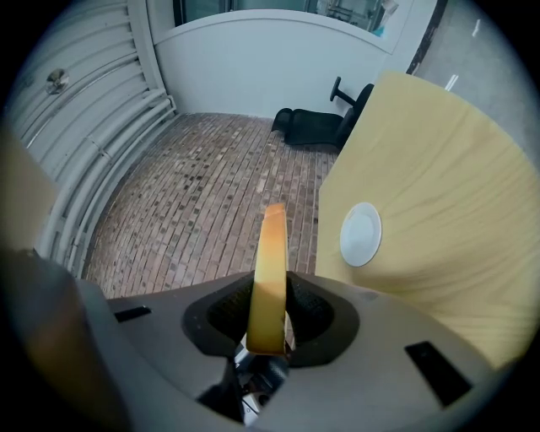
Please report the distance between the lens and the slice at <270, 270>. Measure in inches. ~3.8 in.
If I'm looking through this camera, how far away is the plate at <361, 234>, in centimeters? ~26.1 cm.
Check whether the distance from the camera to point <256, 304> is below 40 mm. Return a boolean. False
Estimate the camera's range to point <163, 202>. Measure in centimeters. ~75.5 cm.
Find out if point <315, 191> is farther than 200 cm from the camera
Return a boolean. False
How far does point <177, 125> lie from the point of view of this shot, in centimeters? ~118.4 cm.
